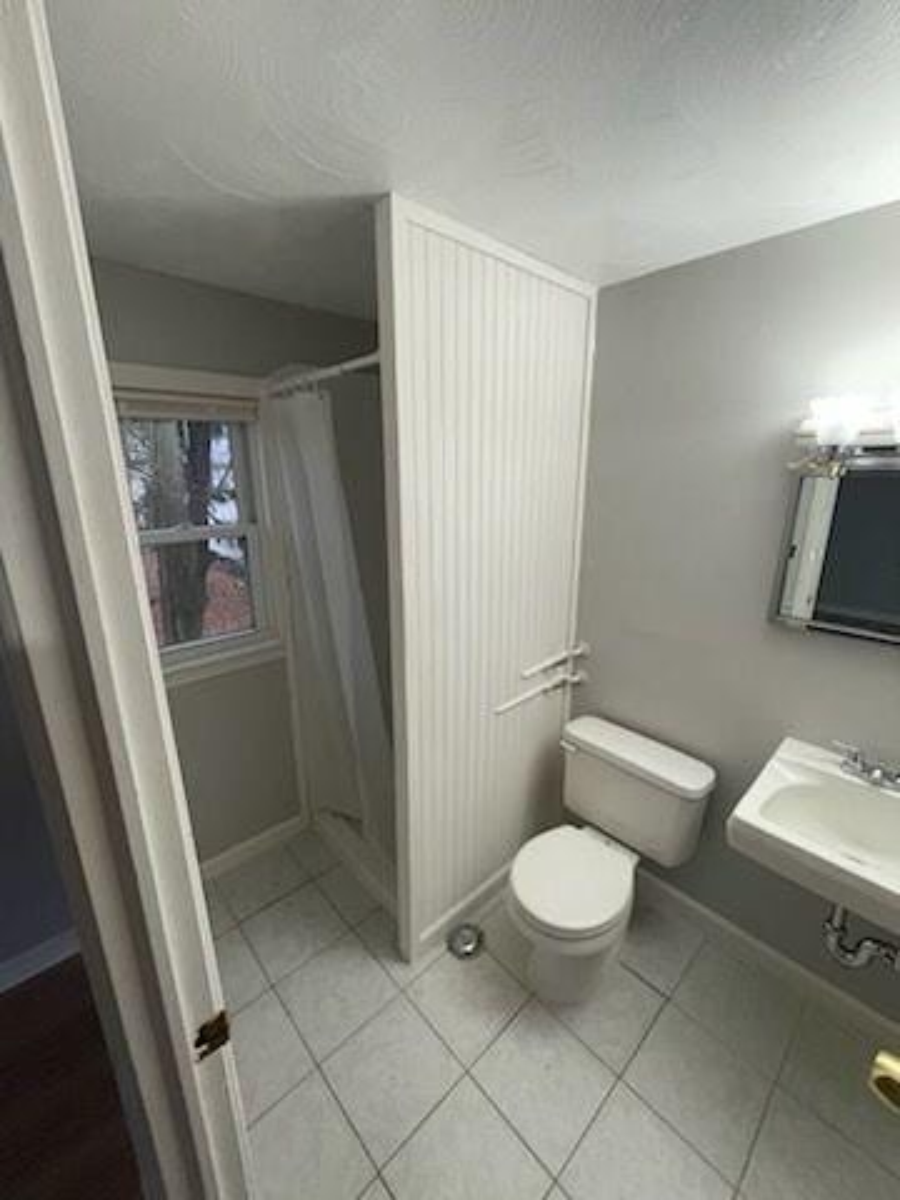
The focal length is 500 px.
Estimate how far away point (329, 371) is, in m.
1.681
